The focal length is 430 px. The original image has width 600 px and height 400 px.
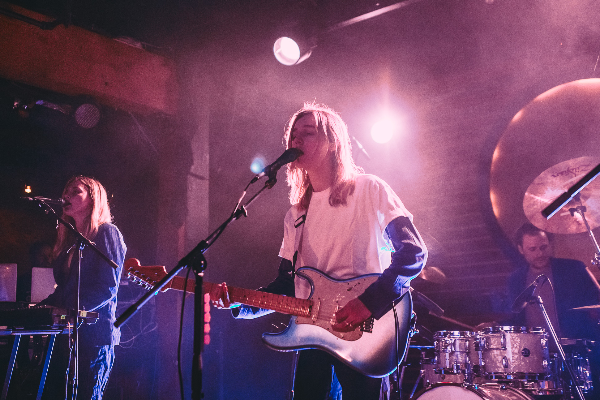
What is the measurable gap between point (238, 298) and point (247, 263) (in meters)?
3.57

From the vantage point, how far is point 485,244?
18.3 ft

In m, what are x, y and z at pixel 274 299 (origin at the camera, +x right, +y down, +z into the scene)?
(-0.14, 0.57, 2.43)

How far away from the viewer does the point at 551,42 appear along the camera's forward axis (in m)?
5.46

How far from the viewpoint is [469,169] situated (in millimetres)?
5812

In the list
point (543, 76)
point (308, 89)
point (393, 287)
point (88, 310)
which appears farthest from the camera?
point (308, 89)

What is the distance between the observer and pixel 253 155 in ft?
21.0

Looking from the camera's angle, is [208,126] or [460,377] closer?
[460,377]

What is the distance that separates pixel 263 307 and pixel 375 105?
4.83 meters

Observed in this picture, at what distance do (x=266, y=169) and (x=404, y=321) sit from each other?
43.1 inches

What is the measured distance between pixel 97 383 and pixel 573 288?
475 centimetres

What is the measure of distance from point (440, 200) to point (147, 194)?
443 centimetres

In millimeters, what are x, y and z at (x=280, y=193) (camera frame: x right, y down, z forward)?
(-296, -96, 6340)

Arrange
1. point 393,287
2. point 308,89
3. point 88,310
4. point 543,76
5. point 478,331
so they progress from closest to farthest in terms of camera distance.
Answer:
point 393,287
point 88,310
point 478,331
point 543,76
point 308,89

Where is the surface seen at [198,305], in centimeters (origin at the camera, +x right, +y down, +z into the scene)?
(-43, 44, 180)

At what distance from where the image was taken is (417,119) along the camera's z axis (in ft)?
20.8

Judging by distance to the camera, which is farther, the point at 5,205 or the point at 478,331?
the point at 5,205

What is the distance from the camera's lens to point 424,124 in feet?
20.6

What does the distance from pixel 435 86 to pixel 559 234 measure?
8.59 feet

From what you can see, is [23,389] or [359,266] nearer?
[359,266]

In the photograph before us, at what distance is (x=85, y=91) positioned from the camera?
5684 mm

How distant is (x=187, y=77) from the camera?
6.23m

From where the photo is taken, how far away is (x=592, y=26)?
5.20m
